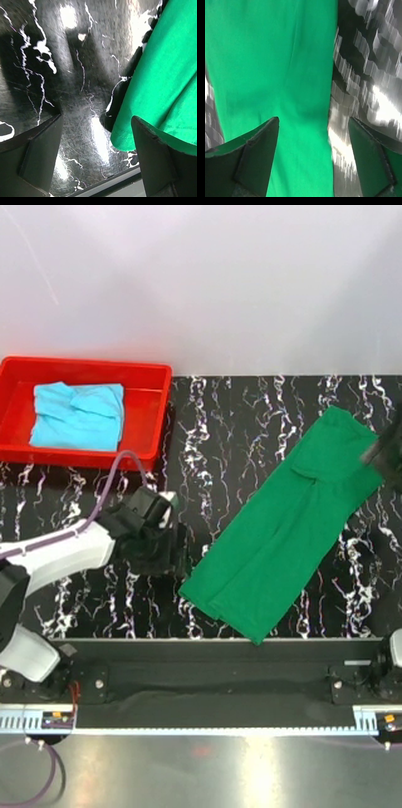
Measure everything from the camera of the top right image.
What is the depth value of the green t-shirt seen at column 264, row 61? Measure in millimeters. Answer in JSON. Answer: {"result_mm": 248}
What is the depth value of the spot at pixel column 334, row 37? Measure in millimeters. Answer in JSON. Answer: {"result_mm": 210}
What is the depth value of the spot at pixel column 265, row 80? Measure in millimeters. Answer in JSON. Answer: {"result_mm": 256}
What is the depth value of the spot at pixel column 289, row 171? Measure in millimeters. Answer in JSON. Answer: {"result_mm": 287}
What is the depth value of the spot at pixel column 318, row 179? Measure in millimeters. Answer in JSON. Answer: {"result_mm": 278}
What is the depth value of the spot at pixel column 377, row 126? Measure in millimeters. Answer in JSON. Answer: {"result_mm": 225}
